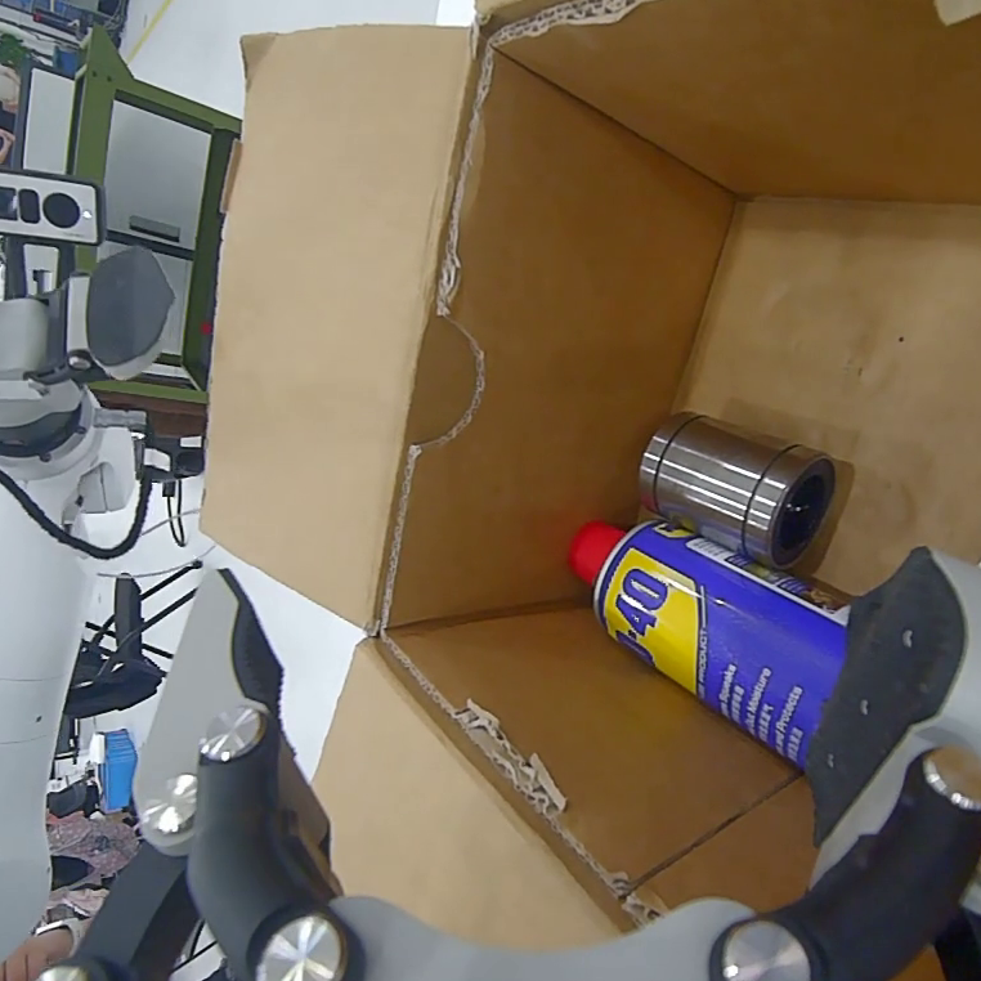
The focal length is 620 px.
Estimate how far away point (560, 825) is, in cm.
19.9
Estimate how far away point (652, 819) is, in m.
0.211
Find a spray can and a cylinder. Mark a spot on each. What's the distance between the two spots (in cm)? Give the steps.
Spray can: at (753, 639), depth ≈ 23.4 cm
Cylinder: at (753, 493), depth ≈ 24.3 cm
Gap across the image ≈ 5.7 cm
Depth gap = 24.3 - 23.4 = 0.9 cm
Total distance = √(gap across the image² + depth gap²) = √(5.7² + 0.9²) = 5.8 cm
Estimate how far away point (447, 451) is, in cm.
24.7
